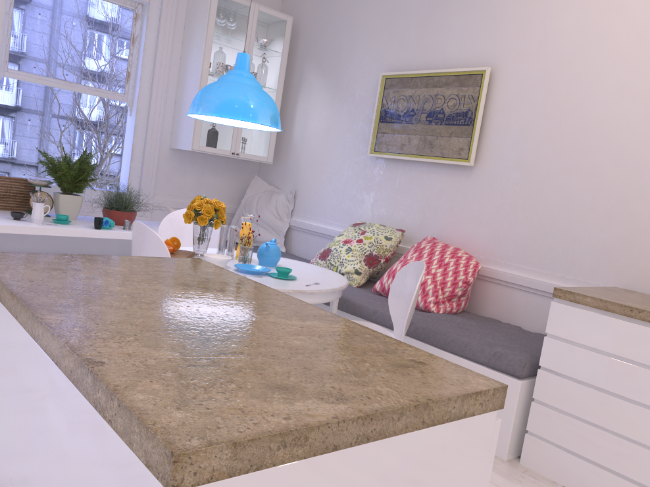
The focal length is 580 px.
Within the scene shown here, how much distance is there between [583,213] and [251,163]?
10.7ft

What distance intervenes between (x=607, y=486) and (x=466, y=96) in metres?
2.42

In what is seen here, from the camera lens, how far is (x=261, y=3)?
5.38 m

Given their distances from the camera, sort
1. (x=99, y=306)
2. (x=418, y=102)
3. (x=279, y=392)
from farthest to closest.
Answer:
1. (x=418, y=102)
2. (x=99, y=306)
3. (x=279, y=392)

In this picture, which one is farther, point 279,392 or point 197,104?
point 197,104

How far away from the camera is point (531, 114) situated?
3.51m

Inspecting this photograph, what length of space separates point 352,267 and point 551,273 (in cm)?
126

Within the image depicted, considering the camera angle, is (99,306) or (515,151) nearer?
(99,306)

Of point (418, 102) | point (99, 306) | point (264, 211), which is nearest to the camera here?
point (99, 306)

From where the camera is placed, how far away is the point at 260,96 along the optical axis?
10.8ft

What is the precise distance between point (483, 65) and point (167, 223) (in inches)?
91.4

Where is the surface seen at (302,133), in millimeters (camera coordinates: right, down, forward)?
(-196, -977, 5190)

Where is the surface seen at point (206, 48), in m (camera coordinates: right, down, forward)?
(-0.95, -1.57, 4.69)

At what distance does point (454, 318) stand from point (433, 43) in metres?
2.00

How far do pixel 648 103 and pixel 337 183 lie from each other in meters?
2.40

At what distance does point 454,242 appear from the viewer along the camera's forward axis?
153 inches

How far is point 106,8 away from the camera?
4.68 m

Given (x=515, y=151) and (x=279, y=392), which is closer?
(x=279, y=392)

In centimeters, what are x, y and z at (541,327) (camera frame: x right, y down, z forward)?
(127, 49, 340)

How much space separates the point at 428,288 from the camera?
3.44 meters

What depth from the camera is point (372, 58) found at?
180 inches

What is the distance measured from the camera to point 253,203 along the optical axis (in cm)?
536

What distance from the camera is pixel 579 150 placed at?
3279 mm
